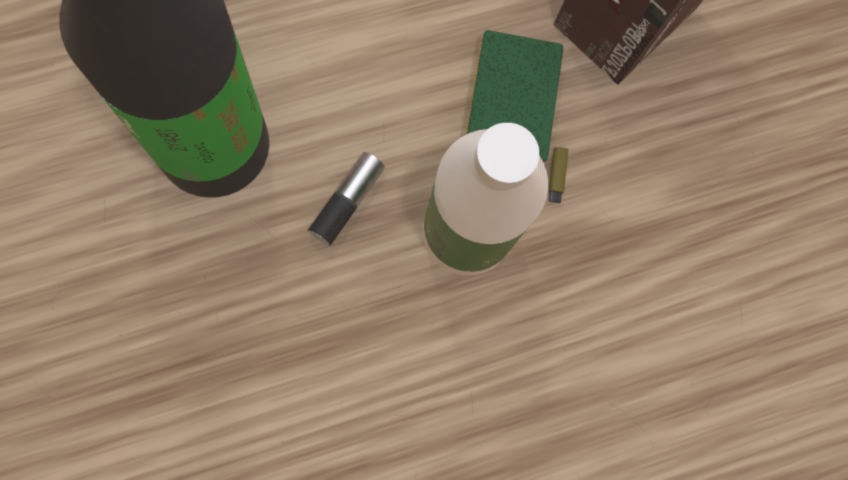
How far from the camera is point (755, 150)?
605 mm

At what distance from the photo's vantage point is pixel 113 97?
405 mm

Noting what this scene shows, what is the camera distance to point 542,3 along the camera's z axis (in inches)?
24.35

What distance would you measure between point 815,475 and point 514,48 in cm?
34.6

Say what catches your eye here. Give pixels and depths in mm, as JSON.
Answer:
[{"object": "sponge", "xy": [516, 85], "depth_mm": 577}, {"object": "bottle", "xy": [484, 198], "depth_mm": 433}]

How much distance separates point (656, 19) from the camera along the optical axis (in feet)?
1.694

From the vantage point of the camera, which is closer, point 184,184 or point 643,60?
point 184,184

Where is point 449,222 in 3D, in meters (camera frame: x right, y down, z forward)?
(0.014, -0.010, 0.466)

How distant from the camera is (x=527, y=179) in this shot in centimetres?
42.1

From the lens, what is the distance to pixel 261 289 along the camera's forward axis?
22.12 inches

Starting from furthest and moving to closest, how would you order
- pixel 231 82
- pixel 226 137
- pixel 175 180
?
pixel 175 180
pixel 226 137
pixel 231 82

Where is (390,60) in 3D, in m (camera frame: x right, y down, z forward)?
(-0.024, -0.126, 0.602)

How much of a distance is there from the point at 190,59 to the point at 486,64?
9.64 inches

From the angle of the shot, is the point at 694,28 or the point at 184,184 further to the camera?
the point at 694,28

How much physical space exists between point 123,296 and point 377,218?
0.173m

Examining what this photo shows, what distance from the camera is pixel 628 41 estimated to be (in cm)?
55.7

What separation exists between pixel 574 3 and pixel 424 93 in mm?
118

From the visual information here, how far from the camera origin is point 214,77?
16.32 inches
